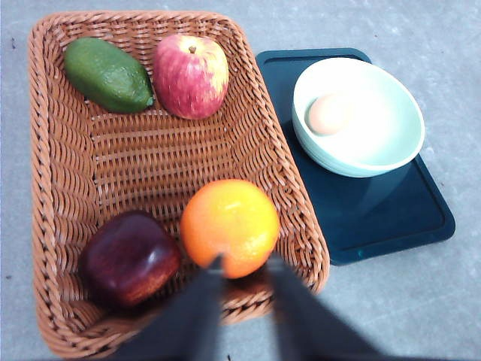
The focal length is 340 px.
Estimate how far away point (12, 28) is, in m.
0.377
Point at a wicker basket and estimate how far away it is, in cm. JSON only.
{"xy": [102, 165], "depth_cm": 30.9}
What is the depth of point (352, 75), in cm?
38.6
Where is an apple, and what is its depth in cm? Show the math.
Position in the image: (191, 69)
Endpoints: (190, 36), (190, 119)
Size in the image = 119 − 36 = 83 px
Real size ≈ 7.5 cm
Depth = focal length × real size / size in the image = 340 × 7.5 / 83 = 30.7 cm
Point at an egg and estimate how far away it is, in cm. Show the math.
Position in the image: (331, 110)
Endpoints: (308, 114), (352, 114)
Size in the image = 352 − 308 = 44 px
Real size ≈ 5.1 cm
Depth = focal length × real size / size in the image = 340 × 5.1 / 44 = 39.4 cm
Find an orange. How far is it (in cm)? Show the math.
Position in the image: (229, 219)
Endpoints: (186, 207), (274, 245)
Size in the image = √((274 − 186)² + (245 − 207)²) = 96 px
Real size ≈ 7.3 cm
Depth = focal length × real size / size in the image = 340 × 7.3 / 96 = 25.9 cm
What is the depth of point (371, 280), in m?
0.326
